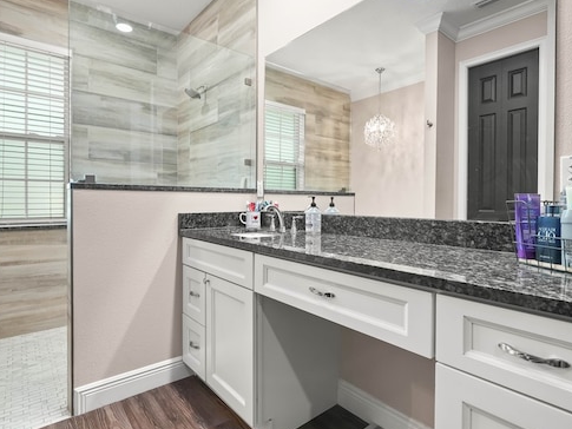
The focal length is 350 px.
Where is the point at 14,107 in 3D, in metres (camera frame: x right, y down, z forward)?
(-2.07, -0.81, 2.71)

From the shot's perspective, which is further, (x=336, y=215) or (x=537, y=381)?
(x=336, y=215)

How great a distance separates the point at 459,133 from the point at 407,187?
30cm

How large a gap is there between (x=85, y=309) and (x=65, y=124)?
1883mm

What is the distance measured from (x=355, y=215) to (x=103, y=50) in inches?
67.4

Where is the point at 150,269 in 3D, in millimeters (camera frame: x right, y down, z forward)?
(-743, 301, 1931)

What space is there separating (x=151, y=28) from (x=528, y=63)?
2.13 m

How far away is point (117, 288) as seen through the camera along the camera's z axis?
1830 mm

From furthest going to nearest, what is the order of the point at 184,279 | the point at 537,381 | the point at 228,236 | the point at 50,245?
the point at 50,245 → the point at 184,279 → the point at 228,236 → the point at 537,381

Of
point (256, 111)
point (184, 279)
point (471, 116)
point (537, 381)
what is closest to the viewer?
point (537, 381)

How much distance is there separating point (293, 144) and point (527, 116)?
1.25 meters

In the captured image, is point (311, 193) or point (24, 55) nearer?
point (311, 193)

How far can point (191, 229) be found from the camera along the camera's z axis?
203 centimetres

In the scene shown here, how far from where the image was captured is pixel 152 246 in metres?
1.93

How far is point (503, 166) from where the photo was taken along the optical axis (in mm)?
1228

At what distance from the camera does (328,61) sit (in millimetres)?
1874

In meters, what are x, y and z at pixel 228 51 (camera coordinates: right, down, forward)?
(-0.41, -1.15, 2.51)

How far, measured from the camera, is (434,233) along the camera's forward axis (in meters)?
1.39

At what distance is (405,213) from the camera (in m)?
1.51

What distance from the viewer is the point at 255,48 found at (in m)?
2.42

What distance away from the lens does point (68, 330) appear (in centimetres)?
173

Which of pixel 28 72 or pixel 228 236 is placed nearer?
pixel 228 236

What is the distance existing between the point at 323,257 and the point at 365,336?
2.42ft
